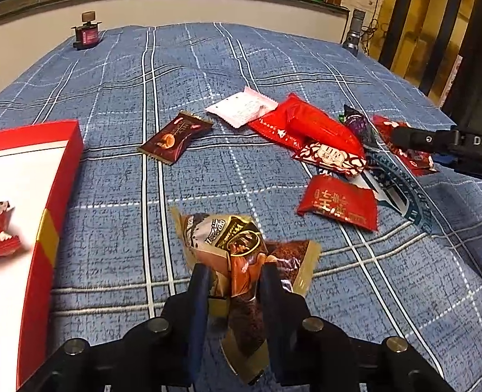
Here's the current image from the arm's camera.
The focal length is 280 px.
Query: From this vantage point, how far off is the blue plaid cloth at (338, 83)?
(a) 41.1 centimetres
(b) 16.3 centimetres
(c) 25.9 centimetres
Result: (a)
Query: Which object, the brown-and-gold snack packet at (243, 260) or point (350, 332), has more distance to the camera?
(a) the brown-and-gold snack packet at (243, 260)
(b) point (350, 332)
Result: (b)
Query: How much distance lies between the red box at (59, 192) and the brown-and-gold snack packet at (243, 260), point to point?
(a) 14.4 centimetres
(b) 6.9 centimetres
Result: (a)
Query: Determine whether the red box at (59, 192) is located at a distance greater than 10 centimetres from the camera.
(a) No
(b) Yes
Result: (b)
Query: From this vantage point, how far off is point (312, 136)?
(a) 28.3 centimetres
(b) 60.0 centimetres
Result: (a)
